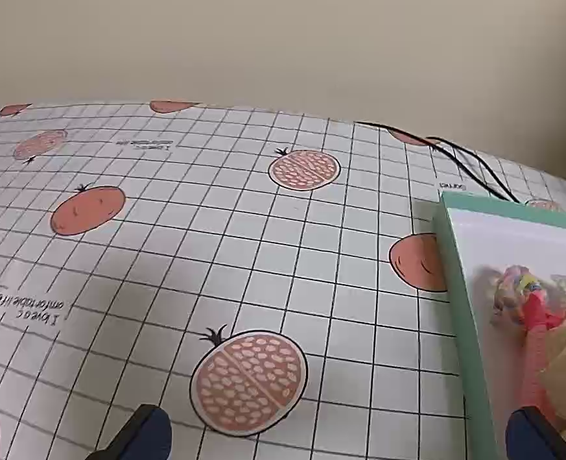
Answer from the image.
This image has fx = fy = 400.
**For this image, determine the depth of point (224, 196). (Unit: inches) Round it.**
13

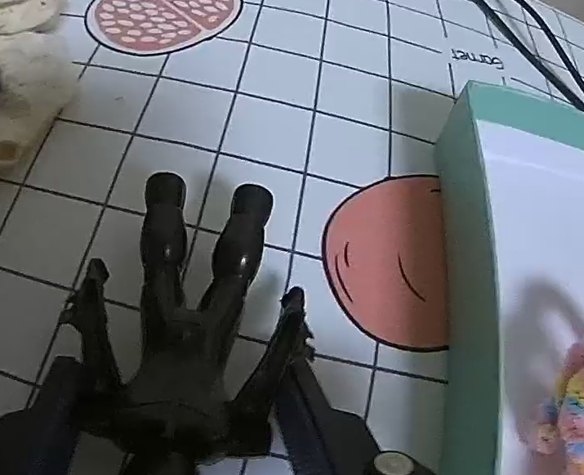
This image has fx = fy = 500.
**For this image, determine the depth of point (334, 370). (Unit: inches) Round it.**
5

